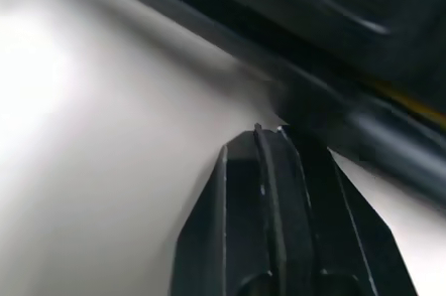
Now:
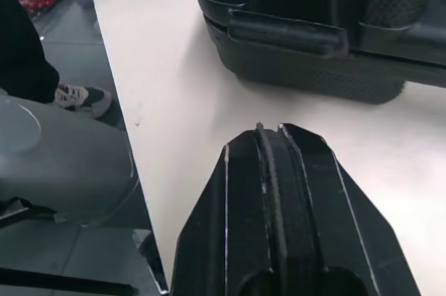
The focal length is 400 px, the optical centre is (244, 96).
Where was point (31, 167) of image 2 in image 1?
out of view
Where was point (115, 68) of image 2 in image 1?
out of view
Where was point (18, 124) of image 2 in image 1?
out of view
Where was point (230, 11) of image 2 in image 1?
out of view
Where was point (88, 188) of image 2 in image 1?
out of view
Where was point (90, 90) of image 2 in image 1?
out of view
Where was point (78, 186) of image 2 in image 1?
out of view
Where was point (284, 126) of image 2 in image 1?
on the gripper
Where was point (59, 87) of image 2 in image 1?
out of view
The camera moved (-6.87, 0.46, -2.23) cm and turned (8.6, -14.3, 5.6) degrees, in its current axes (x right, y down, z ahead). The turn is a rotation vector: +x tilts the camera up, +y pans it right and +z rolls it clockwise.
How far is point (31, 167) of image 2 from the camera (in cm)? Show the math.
In image 1: out of view, so can't triangulate
Estimated depth ~ 30.5 cm
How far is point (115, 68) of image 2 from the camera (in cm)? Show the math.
In image 1: out of view, so can't triangulate
Estimated depth ~ 17.6 cm
